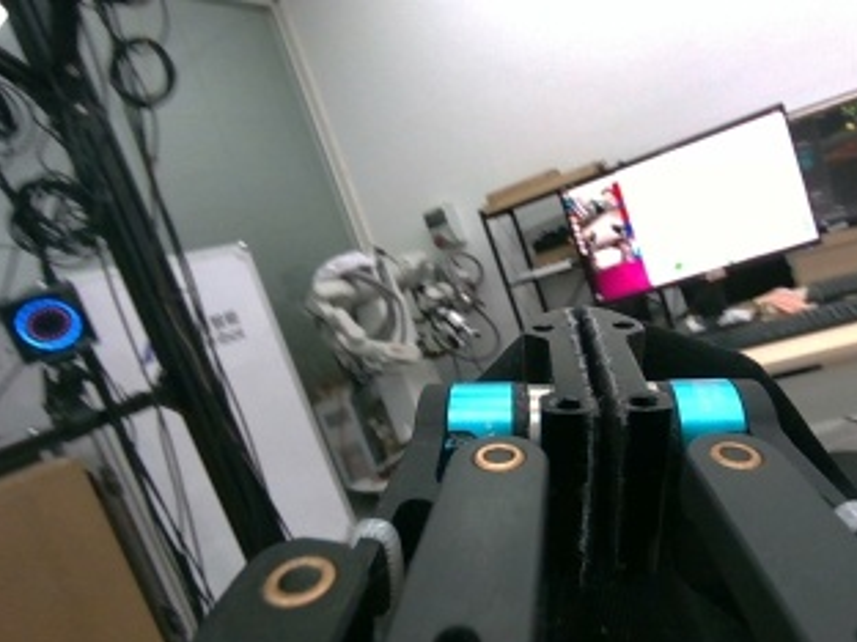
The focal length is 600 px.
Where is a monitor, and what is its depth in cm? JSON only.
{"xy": [699, 209], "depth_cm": 159.5}
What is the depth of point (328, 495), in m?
2.37
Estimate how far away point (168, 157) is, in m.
2.94
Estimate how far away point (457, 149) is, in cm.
334.4
